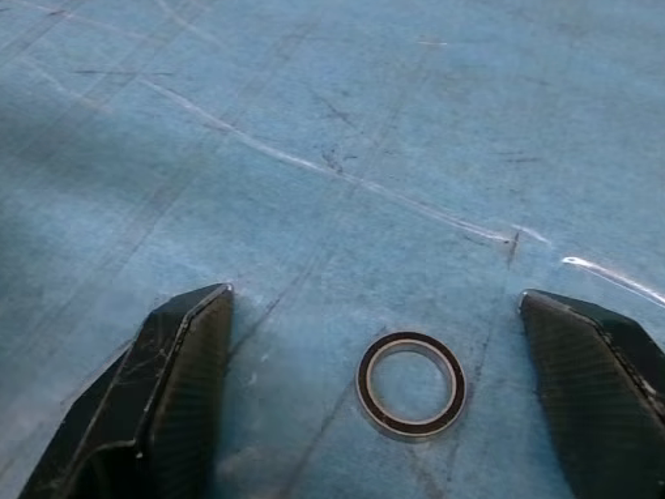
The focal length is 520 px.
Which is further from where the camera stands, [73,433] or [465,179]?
[465,179]

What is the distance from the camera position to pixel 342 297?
111mm

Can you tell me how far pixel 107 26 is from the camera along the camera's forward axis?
0.17 metres

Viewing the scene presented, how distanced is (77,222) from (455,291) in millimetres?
89

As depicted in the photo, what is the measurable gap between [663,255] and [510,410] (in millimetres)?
58

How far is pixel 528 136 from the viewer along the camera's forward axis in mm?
144

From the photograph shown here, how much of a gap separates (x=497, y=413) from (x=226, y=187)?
8.0 centimetres

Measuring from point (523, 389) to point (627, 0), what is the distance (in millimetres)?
165

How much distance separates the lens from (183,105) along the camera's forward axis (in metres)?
0.15

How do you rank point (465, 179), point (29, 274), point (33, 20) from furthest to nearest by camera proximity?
point (33, 20) > point (465, 179) > point (29, 274)

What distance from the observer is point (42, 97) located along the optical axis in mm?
147

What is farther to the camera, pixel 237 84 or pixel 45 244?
pixel 237 84

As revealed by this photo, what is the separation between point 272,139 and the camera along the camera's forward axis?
140mm

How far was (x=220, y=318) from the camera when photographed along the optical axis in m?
0.10

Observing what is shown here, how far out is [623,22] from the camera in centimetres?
18.2

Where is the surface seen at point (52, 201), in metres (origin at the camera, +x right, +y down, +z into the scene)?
(-0.069, -0.012, 0.124)

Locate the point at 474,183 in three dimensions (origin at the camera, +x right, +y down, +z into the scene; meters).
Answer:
(0.036, -0.017, 0.133)

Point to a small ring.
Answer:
(410, 384)
